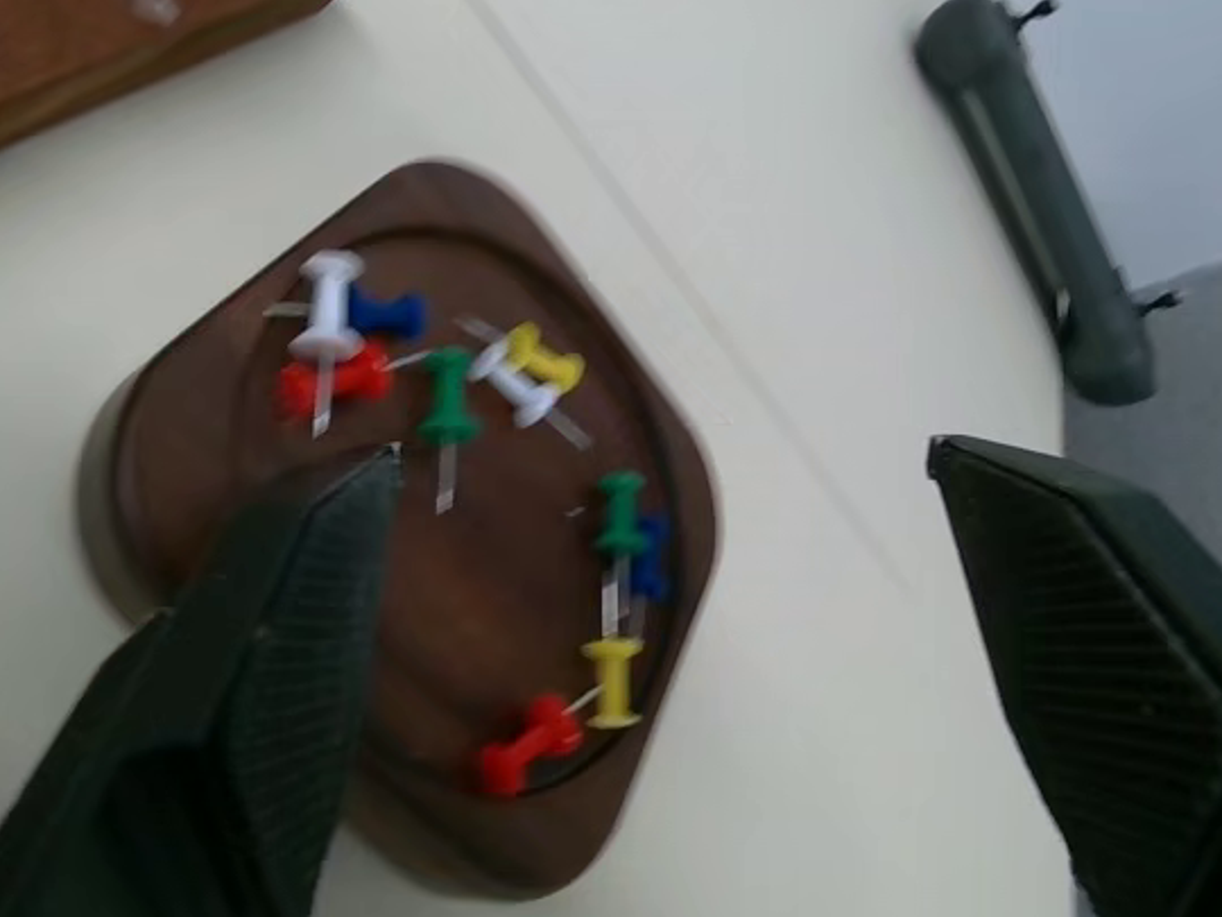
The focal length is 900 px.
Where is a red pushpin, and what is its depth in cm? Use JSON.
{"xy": [551, 734], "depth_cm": 13.6}
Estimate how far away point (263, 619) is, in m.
0.06
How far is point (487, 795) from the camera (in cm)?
12.7
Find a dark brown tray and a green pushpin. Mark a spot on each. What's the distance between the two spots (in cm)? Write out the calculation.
Dark brown tray: pixel (489, 603), depth ~ 14.0 cm
Green pushpin: pixel (449, 424), depth ~ 14.0 cm
Difference across the image ~ 2.9 cm
Depth difference = 14.0 - 14.0 = 0.0 cm
Distance = sqrt(difference across the image**2 + depth difference**2) = sqrt(2.9**2 + 0.0**2) = 2.9 cm
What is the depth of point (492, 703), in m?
0.13
